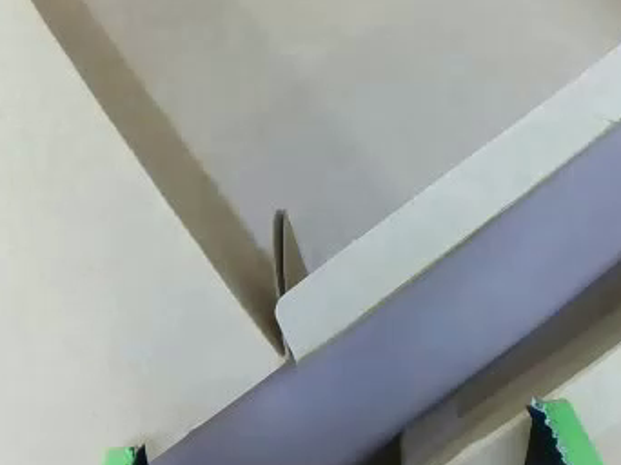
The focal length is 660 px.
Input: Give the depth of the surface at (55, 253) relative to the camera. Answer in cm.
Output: approx. 15.3 cm
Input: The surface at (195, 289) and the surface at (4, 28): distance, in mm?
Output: approx. 93 mm
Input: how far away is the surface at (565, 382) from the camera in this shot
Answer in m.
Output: approx. 0.142 m
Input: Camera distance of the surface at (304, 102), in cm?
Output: approx. 24.3 cm
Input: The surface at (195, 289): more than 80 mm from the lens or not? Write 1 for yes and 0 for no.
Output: 1
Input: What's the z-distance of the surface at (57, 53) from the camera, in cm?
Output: approx. 16.3 cm
